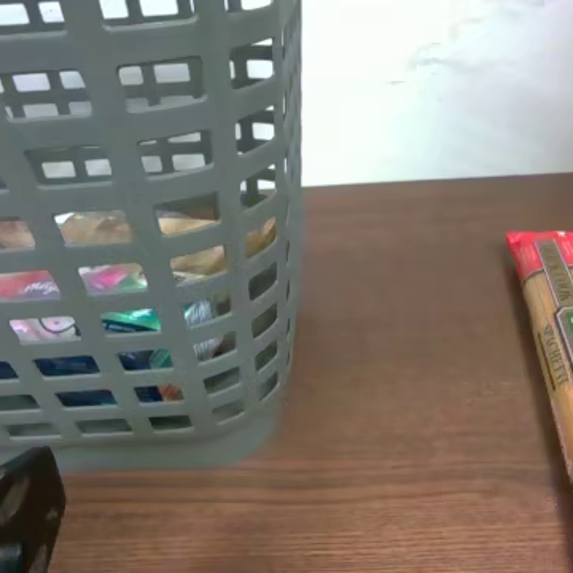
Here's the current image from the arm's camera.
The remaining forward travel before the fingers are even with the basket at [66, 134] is 9 cm.
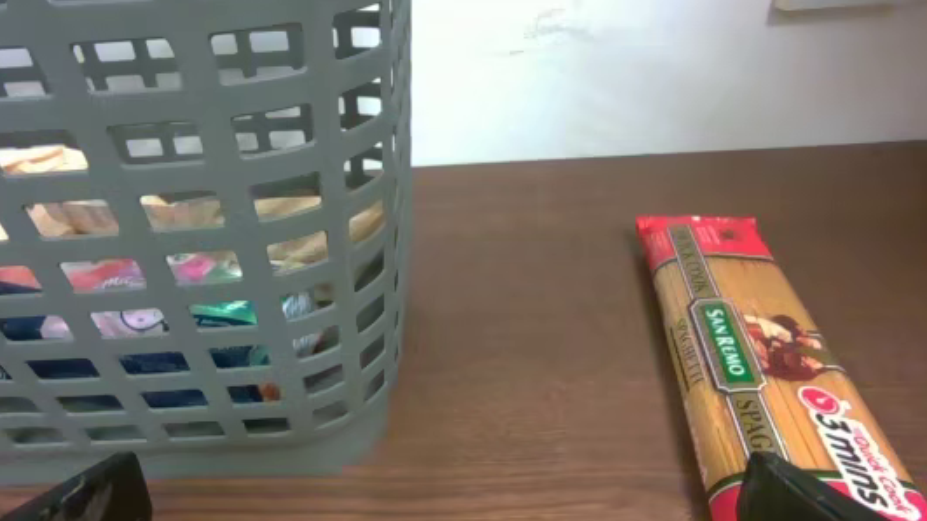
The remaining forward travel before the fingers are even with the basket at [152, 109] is 9 cm.
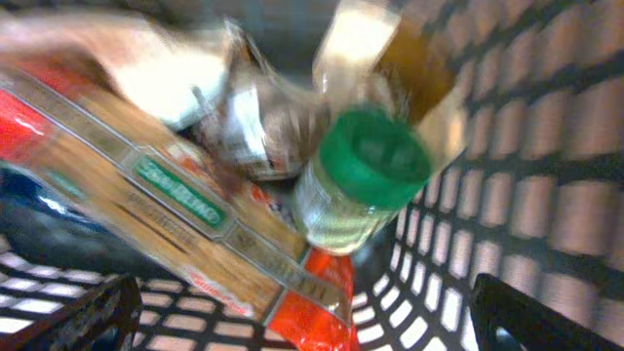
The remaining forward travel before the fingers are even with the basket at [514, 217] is 5 cm.
